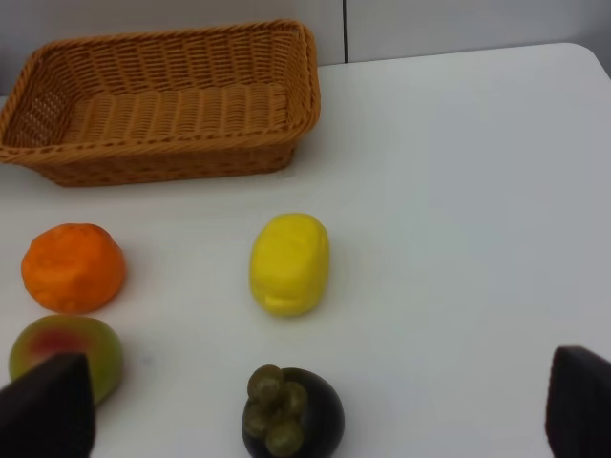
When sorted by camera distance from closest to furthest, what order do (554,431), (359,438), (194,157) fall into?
(554,431), (359,438), (194,157)

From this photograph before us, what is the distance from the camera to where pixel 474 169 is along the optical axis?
53.1 cm

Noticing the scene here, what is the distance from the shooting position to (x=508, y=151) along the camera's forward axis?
1.781ft

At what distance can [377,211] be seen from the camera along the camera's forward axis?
0.507 m

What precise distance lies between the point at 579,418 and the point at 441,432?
28.6 cm

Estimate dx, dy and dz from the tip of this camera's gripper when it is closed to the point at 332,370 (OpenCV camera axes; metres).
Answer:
(0.015, 0.067, 0.290)

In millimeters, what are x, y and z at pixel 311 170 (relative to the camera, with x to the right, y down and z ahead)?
(7, -61, 550)

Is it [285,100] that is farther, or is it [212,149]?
[285,100]

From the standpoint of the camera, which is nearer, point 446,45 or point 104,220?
point 104,220

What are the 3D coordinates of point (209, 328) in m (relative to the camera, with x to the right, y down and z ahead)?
(-0.073, 0.073, 0.442)

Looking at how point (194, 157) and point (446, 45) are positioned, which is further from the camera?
point (446, 45)

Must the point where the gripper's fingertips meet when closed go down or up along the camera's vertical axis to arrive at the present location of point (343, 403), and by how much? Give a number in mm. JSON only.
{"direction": "down", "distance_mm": 84}

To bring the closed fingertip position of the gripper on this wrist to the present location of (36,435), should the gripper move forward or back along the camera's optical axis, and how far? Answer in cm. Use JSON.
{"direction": "back", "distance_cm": 2.2}

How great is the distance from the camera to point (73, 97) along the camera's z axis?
2.056ft

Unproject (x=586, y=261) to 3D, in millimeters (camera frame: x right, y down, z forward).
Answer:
(219, 22, 451)

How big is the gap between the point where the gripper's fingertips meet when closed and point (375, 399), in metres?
0.288

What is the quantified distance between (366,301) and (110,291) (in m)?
0.199

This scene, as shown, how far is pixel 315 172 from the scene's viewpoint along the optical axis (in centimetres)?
54.8

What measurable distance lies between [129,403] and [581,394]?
0.360m

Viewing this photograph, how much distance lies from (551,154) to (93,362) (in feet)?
1.401

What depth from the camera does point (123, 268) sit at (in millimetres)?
465

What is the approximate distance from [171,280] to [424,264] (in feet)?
0.680

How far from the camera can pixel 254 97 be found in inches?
24.31

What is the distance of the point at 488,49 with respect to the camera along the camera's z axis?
0.659 metres

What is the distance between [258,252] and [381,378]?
12.4cm

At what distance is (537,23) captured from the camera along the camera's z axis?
2.098 ft

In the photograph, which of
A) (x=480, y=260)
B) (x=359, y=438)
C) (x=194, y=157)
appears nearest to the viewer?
(x=359, y=438)
